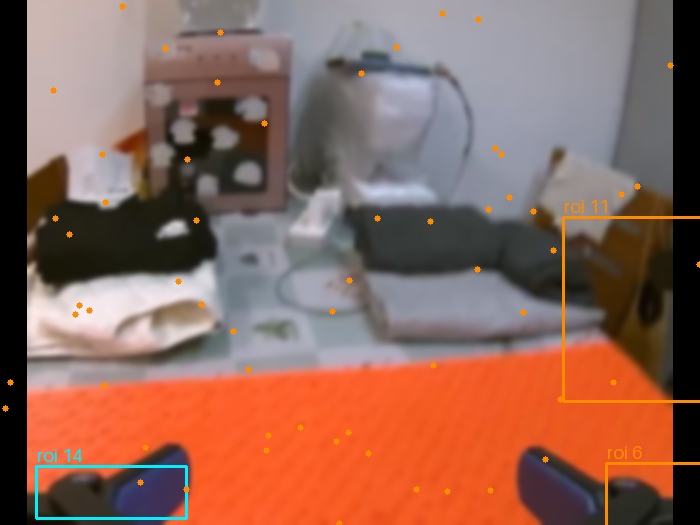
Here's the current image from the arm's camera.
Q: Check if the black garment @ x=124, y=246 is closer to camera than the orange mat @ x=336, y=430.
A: No
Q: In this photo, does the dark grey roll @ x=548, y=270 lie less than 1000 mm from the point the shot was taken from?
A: Yes
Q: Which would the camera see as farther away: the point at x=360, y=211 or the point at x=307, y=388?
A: The point at x=360, y=211
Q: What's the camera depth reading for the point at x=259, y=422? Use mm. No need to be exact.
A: 451 mm
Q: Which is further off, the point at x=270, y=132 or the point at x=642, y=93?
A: The point at x=642, y=93
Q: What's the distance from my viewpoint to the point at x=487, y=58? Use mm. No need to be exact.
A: 1164 mm
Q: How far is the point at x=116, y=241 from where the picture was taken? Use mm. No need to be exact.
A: 565 mm
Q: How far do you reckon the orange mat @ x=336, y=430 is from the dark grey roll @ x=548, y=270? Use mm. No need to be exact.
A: 370 mm
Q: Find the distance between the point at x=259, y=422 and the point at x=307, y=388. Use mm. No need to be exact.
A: 70 mm
